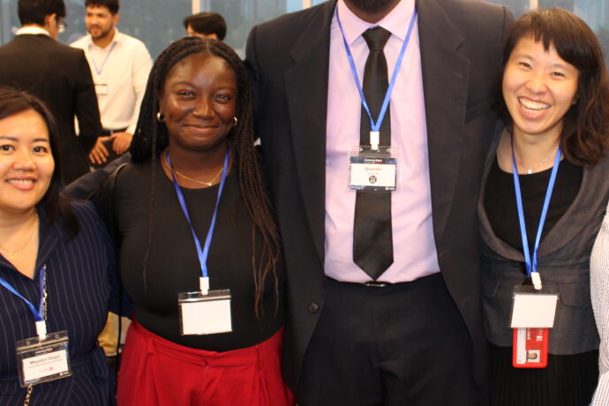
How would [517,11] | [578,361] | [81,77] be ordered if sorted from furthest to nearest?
1. [517,11]
2. [81,77]
3. [578,361]

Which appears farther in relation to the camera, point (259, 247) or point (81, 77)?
point (81, 77)

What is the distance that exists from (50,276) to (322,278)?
2.11 feet

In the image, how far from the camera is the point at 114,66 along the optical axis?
495 cm

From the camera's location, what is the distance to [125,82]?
4.94 meters

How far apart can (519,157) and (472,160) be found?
0.42 ft

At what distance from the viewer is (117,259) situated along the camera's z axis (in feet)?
6.19

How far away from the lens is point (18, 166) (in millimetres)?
1658

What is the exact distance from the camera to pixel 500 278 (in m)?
1.68

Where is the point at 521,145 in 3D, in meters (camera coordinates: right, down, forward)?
(0.56, -0.15, 1.70)

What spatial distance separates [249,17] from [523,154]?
633 centimetres

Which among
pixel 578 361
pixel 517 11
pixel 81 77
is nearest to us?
pixel 578 361

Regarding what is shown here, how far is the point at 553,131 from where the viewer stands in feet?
5.49

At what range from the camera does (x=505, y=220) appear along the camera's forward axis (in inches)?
65.9

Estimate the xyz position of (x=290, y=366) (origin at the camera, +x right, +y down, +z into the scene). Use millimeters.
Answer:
(-30, 421, 1819)

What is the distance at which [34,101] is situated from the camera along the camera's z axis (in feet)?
5.81

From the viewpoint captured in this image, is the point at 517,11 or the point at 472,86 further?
the point at 517,11

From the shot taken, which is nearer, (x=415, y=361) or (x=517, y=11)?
(x=415, y=361)

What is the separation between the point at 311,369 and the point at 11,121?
947mm

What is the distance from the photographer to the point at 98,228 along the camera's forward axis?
6.07 feet

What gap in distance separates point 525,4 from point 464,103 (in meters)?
5.86

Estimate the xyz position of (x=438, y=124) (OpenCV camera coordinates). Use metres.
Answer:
(0.34, -0.20, 1.68)

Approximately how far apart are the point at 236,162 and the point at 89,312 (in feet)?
1.68
